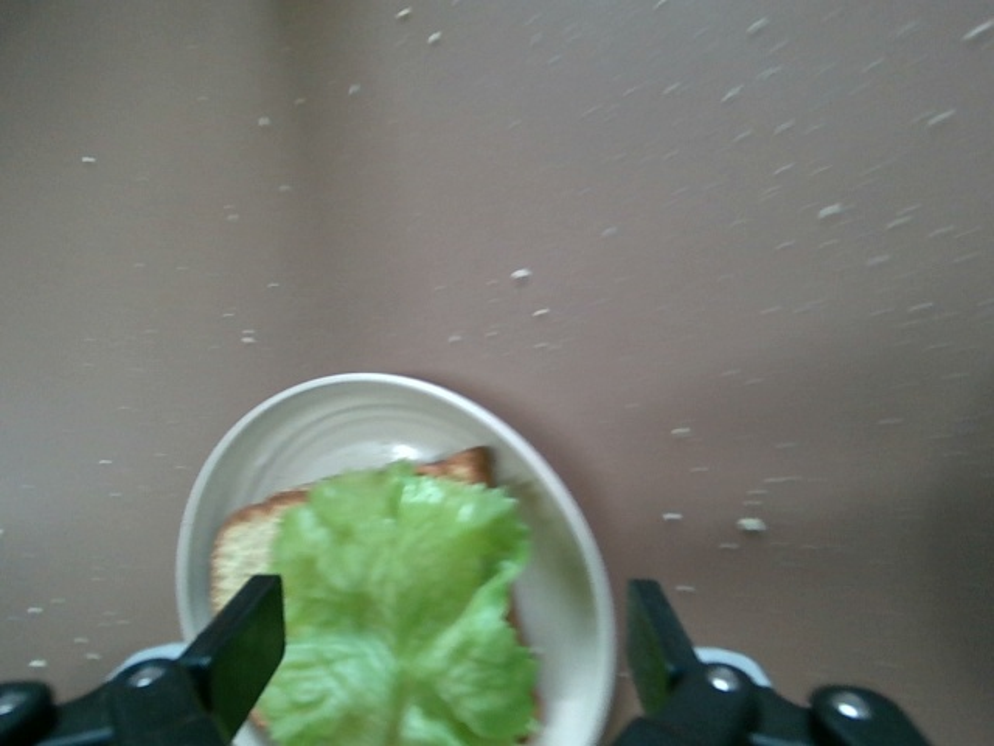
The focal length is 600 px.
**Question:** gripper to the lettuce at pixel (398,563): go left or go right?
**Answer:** left

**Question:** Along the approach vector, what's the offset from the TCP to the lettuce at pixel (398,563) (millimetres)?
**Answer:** around 58 mm

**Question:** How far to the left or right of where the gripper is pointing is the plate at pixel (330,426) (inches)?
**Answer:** left by 2.5 in

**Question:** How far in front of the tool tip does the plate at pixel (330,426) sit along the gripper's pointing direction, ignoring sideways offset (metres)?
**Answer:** around 0.104 m

